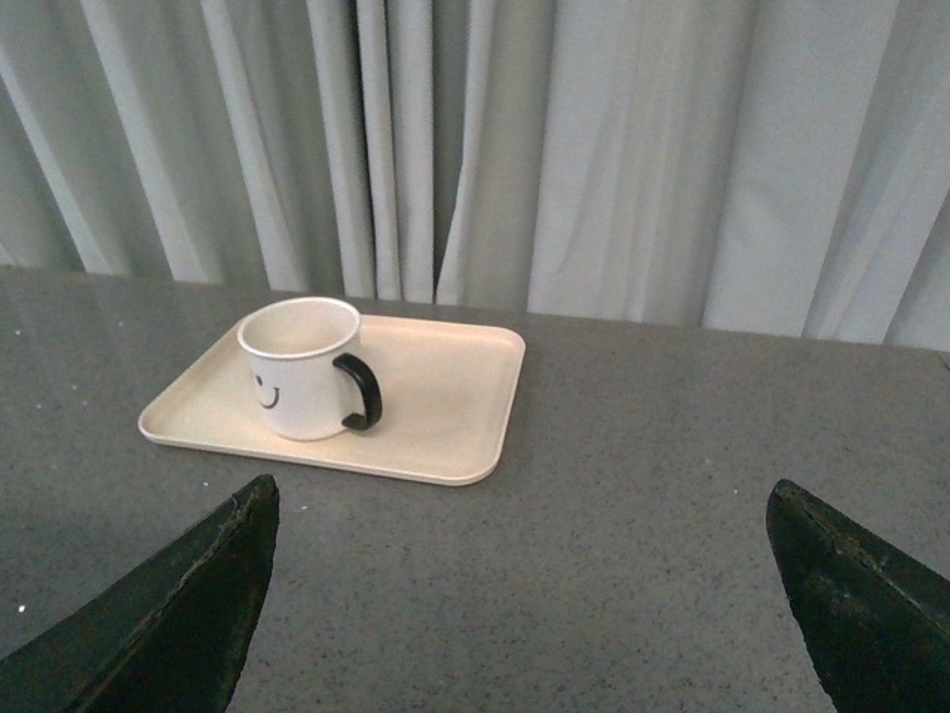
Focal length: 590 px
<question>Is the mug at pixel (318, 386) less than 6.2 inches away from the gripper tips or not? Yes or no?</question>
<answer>no</answer>
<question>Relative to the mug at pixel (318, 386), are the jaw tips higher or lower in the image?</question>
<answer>lower</answer>
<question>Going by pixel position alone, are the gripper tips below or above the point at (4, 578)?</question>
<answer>above</answer>
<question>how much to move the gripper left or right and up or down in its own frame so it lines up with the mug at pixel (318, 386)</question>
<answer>5.0 inches left; 6.6 inches down</answer>
